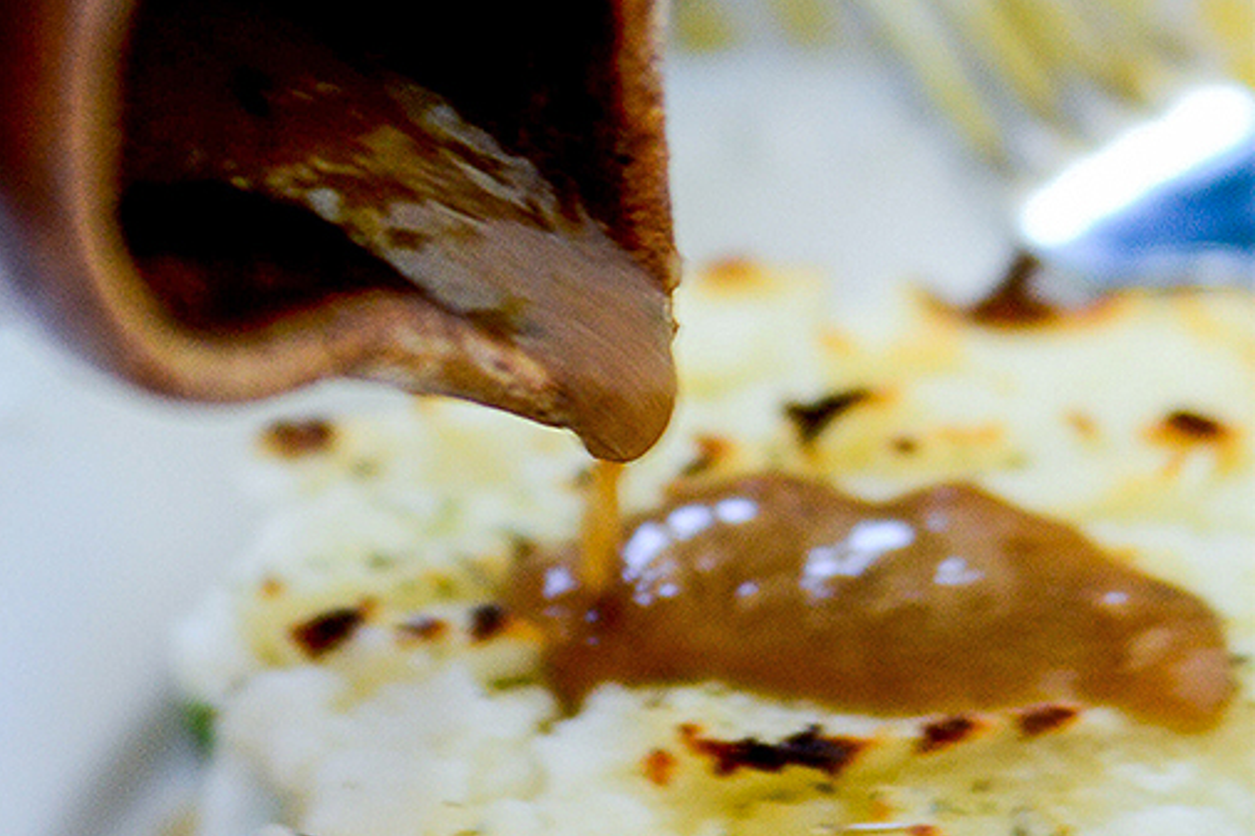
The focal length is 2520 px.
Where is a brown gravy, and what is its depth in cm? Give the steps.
Position in the image: (874, 609)
Endpoints: (512, 579), (1221, 633)
Apparent size = sqrt((1221 - 512)**2 + (633 - 579)**2) = 711 px
Real size ~ 5.1 cm
Distance = focal length * real size / apparent size = 2520 * 5.1 / 711 = 18.1 cm
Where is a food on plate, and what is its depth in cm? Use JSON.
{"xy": [777, 782], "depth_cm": 17.7}
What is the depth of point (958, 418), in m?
0.213
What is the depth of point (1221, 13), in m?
0.293
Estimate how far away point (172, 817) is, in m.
0.215
